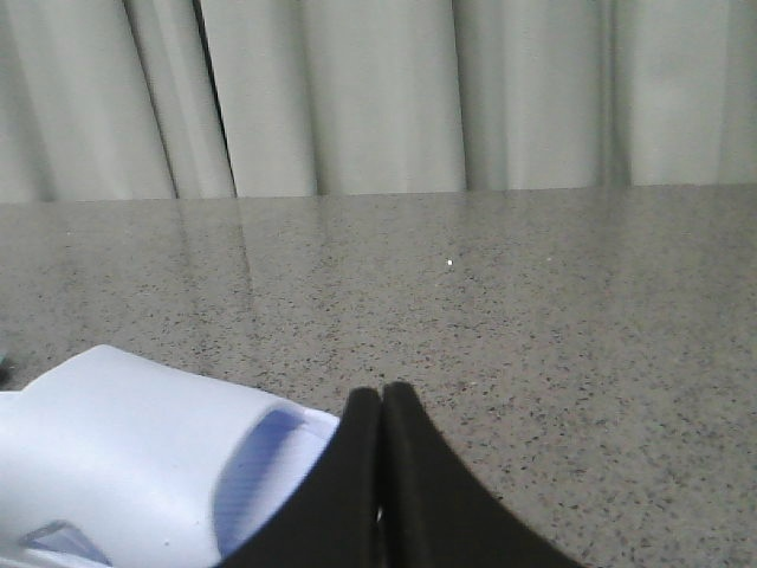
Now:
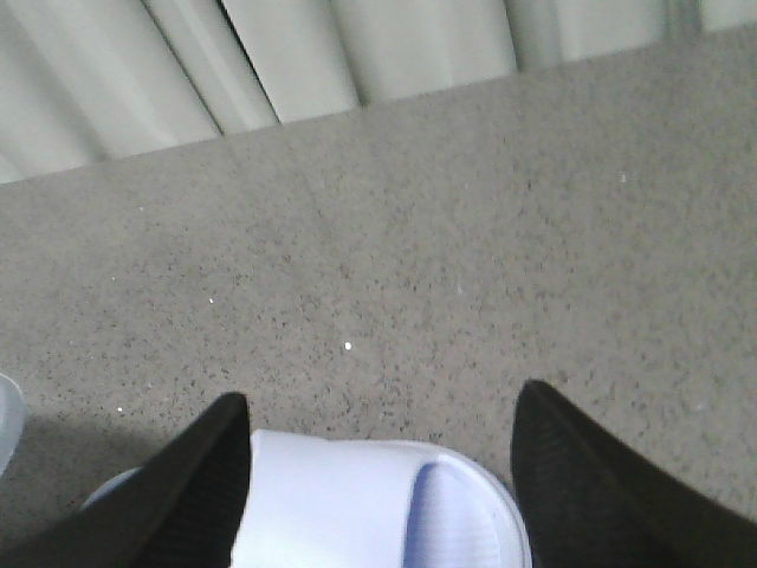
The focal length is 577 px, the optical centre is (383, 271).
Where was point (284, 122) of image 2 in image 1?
[241, 196]
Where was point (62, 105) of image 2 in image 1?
[29, 138]
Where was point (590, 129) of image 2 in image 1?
[524, 228]
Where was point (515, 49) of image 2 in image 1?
[467, 172]
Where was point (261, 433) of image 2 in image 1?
[106, 354]
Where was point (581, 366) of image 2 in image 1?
[483, 379]
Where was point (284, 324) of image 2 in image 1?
[177, 323]
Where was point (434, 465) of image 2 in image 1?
[300, 422]
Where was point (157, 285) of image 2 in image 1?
[53, 284]
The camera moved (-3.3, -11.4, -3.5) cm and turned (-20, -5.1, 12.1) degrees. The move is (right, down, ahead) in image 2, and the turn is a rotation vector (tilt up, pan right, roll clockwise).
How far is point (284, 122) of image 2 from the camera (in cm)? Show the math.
In image 1: (241, 196)
Lens distortion: small
Without the rotation = (241, 196) rotated by (20, 5.1, -12.1) degrees = (247, 8)
Disparity in y = 8 - 122 = -114 px
Pixels from centre = 8 - 271 = -263 px
Depth = (focal length · move down - pixels from centre · move ahead) / disparity = (577 · (-11.4) - (-263) · (-3.5)) / (-114) = (-6577.8 - 920.5) / (-114) = -7498.3 / (-114) = 65.8 cm
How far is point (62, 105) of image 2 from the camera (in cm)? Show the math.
In image 1: (29, 138)
Lens distortion: small
Without the rotation = (29, 138) rotated by (20, 5.1, -12.1) degrees = (14, -3)
Disparity in y = -3 - 105 = -108 px
Pixels from centre = -3 - 271 = -274 px
Depth = (focal length · move down - pixels from centre · move ahead) / disparity = (577 · (-11.4) - (-274) · (-3.5)) / (-108) = (-6577.8 - 959) / (-108) = -7536.8 / (-108) = 69.8 cm
